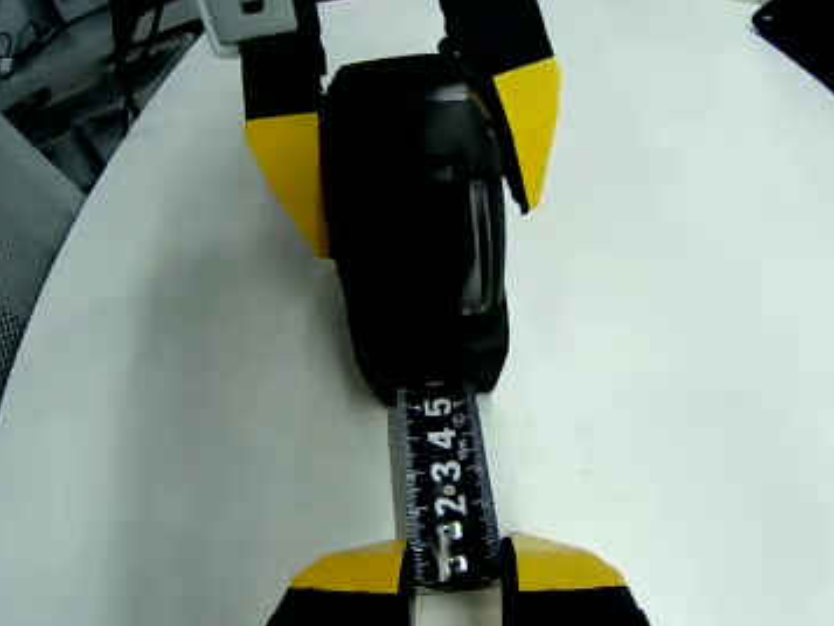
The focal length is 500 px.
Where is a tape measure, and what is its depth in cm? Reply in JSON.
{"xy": [442, 482], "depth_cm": 12.4}
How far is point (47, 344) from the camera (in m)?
0.176
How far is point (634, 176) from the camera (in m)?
0.221
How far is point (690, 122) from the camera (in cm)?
25.3
